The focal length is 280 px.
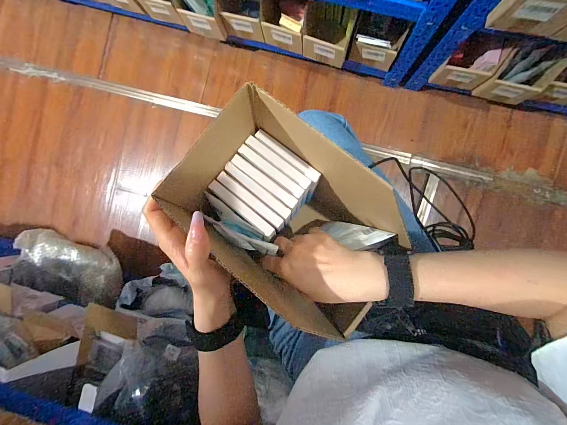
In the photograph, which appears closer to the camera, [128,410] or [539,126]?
[128,410]

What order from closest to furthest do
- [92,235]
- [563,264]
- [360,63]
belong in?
[563,264] < [360,63] < [92,235]

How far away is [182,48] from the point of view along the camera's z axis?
1.10m

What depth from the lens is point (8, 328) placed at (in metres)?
0.59

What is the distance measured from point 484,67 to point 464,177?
37.1 centimetres

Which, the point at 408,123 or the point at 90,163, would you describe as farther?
the point at 90,163

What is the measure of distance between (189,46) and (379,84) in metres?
0.75

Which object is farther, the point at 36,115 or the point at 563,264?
the point at 36,115

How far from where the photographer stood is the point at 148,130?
116.8 cm

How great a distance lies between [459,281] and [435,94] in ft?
3.15

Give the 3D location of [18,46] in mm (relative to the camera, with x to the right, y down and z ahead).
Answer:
(-1122, -702, 1178)

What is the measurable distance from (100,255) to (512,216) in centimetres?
147.0

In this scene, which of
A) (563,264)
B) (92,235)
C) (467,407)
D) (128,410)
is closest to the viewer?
(467,407)

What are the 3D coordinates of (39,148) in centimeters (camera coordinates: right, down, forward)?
(-104.4, -27.3, 118.7)

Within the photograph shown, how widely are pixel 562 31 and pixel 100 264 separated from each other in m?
1.34

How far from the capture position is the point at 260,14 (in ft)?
2.79

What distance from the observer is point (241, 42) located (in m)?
0.99

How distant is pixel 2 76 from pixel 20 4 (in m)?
0.31

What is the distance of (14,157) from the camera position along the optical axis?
3.917 ft

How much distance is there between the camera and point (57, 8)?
118.1cm

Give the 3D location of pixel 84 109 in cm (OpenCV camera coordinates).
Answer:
(-81.5, -42.1, 113.9)

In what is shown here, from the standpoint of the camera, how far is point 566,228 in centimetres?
104.2

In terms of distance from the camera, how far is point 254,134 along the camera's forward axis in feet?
1.13
